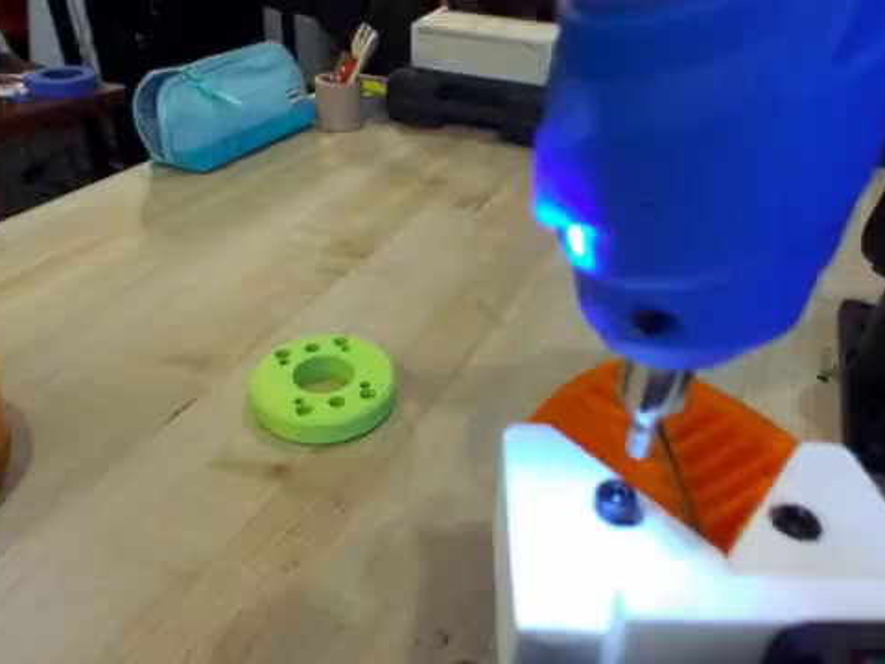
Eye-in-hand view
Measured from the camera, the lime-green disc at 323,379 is 43.2 centimetres away.
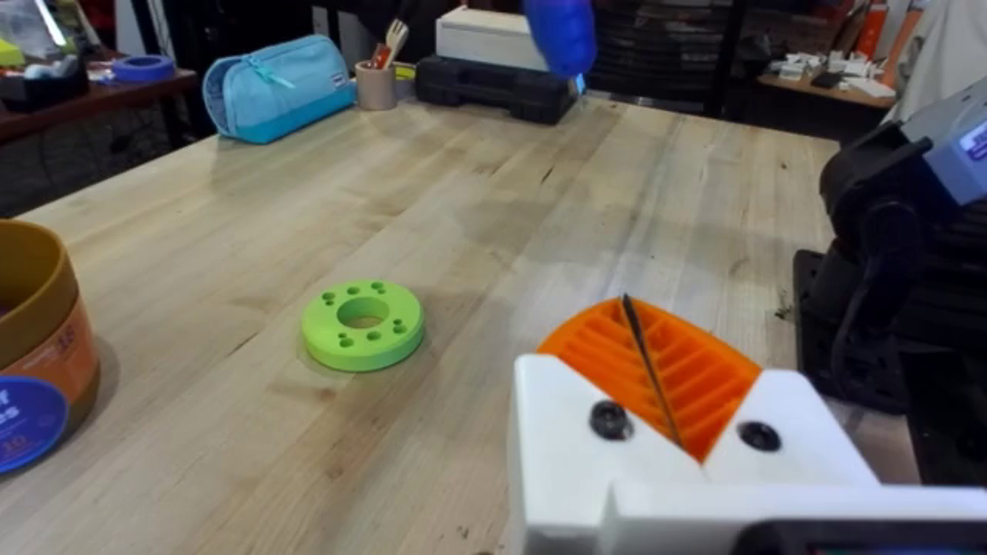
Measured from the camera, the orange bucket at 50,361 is 30.7 centimetres away.
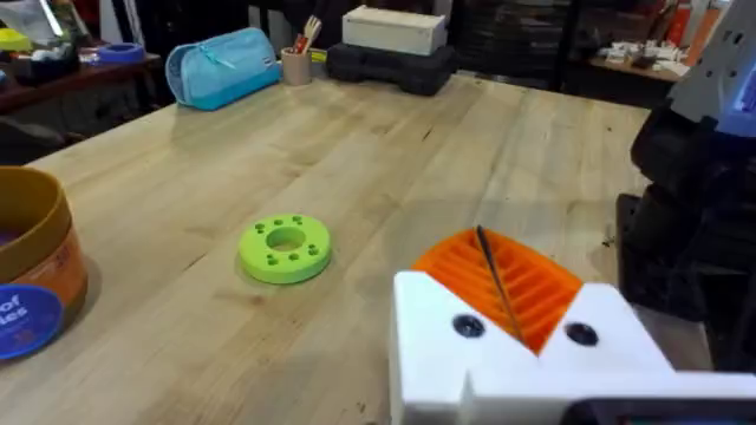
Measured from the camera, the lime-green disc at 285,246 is 43.2 centimetres away.
